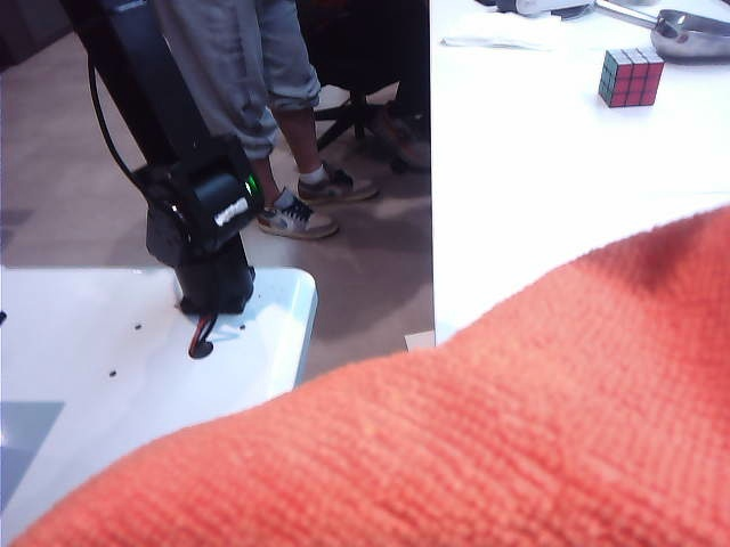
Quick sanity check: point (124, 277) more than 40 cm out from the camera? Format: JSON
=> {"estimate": true}
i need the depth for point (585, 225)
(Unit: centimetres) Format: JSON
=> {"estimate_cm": 50.5}
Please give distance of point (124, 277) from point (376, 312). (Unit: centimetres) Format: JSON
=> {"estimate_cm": 95.8}
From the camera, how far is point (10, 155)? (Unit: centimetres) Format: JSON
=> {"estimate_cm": 233.2}
